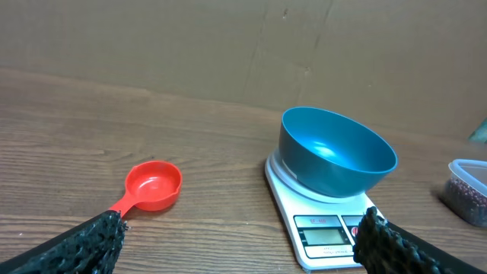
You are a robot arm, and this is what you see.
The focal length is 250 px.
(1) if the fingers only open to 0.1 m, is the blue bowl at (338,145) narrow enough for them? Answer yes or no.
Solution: no
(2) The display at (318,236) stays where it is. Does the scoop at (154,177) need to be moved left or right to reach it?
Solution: right
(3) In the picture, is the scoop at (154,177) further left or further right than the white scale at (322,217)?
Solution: left
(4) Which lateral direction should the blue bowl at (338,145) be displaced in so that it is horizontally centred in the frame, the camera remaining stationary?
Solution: left
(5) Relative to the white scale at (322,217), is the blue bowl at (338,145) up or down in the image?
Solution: up
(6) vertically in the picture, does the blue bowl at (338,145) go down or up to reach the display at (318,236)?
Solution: down
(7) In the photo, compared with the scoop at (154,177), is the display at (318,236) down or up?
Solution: down
